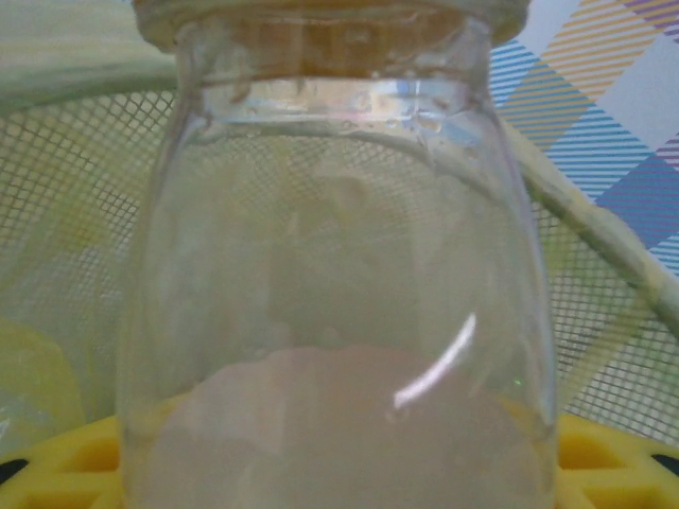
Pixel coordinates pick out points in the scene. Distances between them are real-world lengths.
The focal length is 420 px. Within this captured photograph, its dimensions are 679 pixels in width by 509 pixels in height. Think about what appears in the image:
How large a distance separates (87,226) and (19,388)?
0.249ft

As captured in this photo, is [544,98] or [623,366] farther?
[544,98]

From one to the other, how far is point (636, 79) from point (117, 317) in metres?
0.553

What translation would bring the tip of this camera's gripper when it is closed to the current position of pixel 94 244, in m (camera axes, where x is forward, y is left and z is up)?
(0.061, 0.089, 0.039)

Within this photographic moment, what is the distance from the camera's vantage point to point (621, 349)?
154 millimetres

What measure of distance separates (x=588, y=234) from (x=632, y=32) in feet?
1.406

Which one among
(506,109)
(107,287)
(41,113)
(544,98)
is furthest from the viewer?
(506,109)

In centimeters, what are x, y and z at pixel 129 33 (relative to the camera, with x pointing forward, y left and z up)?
(12.4, 6.1, 6.7)

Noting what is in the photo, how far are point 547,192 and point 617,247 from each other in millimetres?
31

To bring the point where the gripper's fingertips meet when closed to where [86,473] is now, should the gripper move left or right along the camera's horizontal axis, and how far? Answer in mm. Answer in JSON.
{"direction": "left", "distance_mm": 35}

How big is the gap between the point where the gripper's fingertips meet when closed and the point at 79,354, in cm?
14.7

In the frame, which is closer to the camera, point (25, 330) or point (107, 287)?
point (25, 330)

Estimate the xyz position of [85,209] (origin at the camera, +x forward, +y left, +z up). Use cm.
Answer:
(14.0, 8.4, 1.6)

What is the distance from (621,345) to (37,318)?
0.217 m

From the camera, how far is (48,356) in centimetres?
16.8

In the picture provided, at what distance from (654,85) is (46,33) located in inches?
21.77

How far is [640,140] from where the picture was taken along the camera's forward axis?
1.556ft

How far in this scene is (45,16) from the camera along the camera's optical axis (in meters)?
0.113

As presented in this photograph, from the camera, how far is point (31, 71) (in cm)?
10.9

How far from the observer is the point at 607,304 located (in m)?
0.156

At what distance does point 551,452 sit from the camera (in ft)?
0.206

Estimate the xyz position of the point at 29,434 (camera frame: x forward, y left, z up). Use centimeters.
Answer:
(18.3, 13.5, -7.9)

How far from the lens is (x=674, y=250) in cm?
49.5

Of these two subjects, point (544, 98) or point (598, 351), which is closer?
point (598, 351)

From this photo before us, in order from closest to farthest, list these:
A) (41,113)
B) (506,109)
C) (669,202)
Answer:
(41,113) < (669,202) < (506,109)

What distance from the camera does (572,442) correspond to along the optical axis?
6.5 cm

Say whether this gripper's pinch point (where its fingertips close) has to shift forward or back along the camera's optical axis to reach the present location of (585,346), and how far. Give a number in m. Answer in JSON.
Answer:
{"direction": "forward", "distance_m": 0.071}
